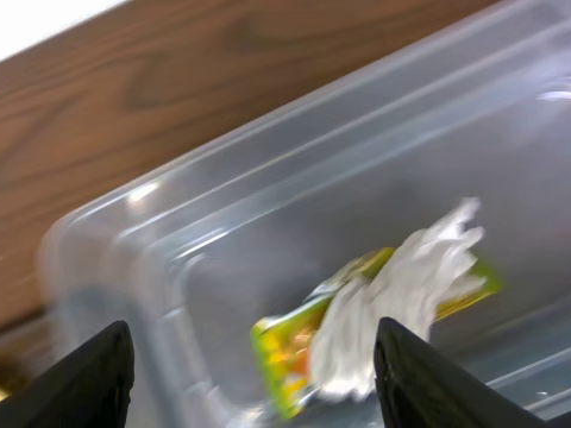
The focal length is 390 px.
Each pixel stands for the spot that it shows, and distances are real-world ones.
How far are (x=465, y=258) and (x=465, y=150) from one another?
92 millimetres

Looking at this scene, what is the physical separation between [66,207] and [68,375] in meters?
0.242

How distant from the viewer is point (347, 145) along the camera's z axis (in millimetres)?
253

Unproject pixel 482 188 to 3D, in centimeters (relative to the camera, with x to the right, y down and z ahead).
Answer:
(12.0, -1.6, 24.9)

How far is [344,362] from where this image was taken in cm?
19.2

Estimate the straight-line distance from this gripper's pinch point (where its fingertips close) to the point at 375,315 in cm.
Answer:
11.1

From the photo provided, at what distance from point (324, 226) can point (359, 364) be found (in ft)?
0.291

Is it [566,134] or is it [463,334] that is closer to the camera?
[463,334]

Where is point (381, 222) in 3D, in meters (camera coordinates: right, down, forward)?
(0.059, 0.006, 0.248)

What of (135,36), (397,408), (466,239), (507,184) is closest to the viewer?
(397,408)

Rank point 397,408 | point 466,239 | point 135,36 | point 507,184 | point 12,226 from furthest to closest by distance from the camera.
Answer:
point 135,36 > point 12,226 > point 507,184 > point 466,239 > point 397,408

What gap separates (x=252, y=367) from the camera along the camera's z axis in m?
0.230

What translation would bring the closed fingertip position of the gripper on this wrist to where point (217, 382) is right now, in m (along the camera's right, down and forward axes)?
(-0.031, 0.066, 0.133)

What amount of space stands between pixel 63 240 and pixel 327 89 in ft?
0.649

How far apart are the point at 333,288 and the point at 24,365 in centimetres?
21.2

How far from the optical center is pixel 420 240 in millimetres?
196

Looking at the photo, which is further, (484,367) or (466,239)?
(484,367)

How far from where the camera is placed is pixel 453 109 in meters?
0.259

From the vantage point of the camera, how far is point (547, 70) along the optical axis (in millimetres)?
262

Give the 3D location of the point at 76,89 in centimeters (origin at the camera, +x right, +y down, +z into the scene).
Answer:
(-16.8, -10.0, 29.4)

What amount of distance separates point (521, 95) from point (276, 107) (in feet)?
0.515

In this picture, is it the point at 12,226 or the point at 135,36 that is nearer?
the point at 12,226

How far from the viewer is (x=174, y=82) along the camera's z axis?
11.34 inches

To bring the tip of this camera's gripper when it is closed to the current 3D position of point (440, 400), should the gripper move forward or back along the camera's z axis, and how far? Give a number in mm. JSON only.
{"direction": "back", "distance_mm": 28}

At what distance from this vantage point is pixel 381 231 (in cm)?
24.7

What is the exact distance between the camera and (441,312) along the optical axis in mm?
199

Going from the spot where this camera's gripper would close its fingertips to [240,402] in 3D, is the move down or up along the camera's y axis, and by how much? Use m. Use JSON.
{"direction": "down", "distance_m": 0.075}
